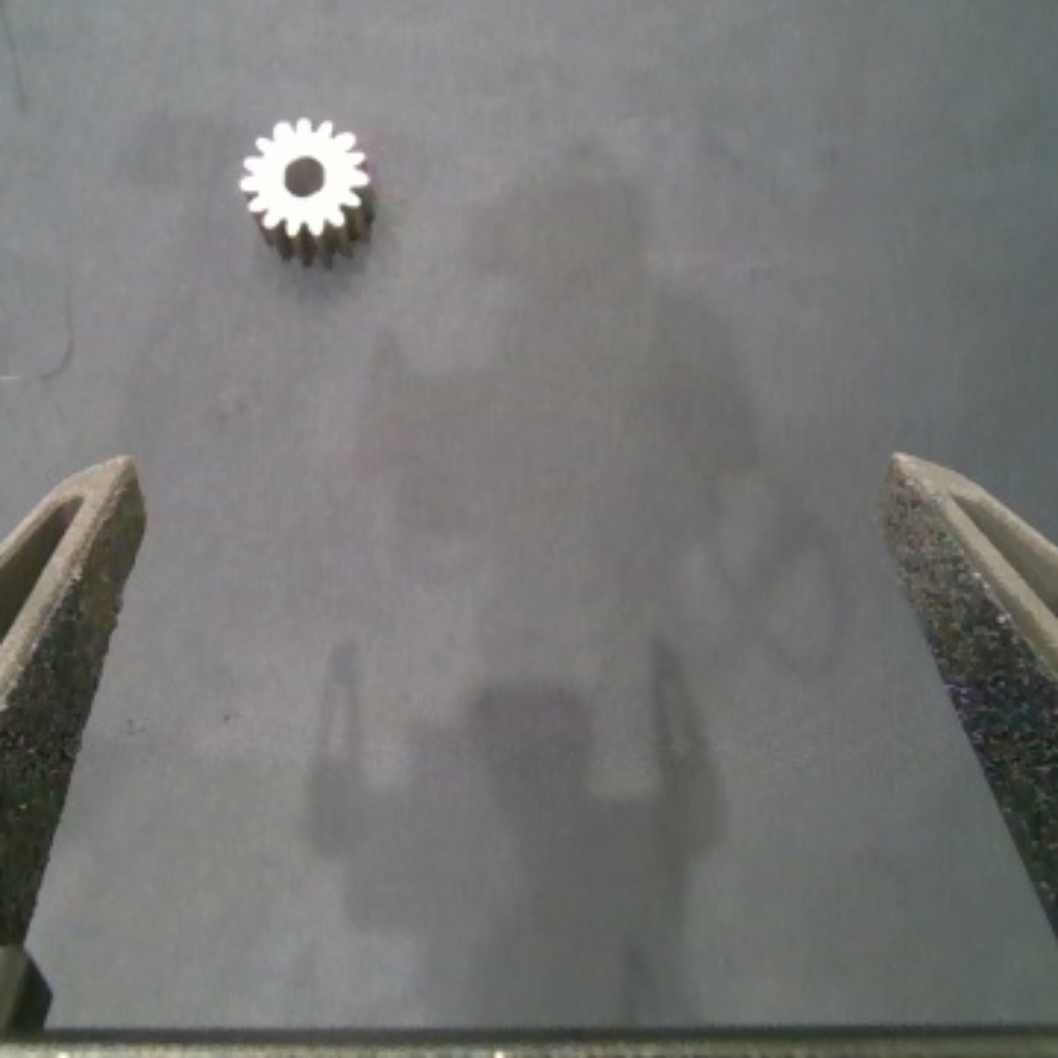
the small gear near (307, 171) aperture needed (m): 0.040
